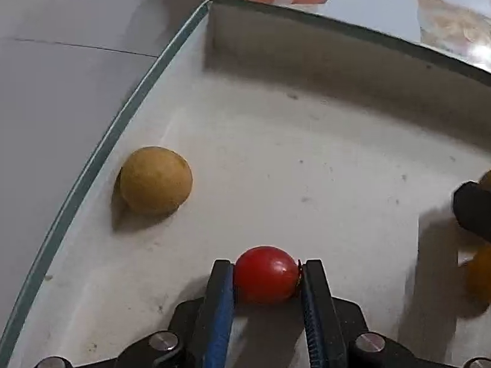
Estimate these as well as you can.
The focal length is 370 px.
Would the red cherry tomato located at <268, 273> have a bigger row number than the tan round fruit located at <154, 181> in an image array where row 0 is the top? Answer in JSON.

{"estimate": "yes"}

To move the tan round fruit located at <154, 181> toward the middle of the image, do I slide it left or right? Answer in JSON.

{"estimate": "right"}

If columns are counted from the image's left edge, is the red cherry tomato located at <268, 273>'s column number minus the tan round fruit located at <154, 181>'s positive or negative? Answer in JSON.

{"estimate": "positive"}

